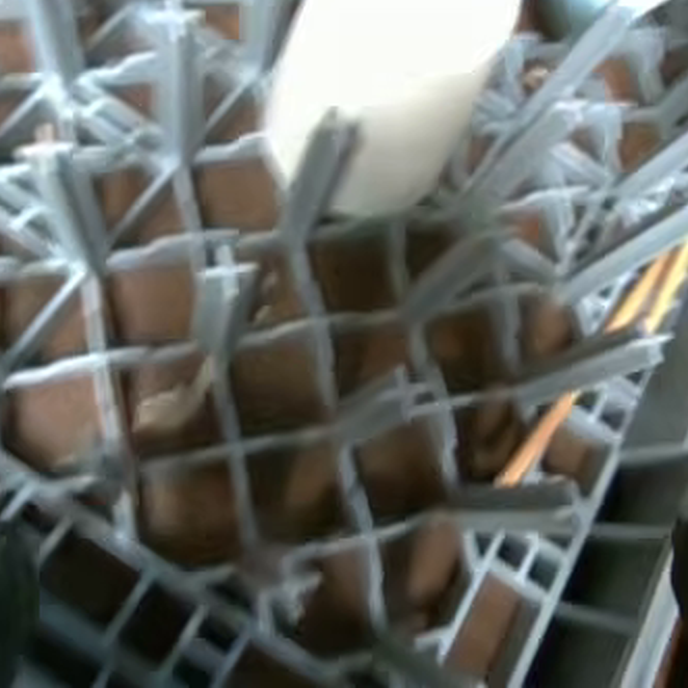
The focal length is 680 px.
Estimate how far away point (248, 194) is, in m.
0.268
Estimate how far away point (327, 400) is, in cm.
24.9
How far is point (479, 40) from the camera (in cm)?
18.4
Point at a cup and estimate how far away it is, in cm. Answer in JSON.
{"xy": [391, 44], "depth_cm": 18.0}
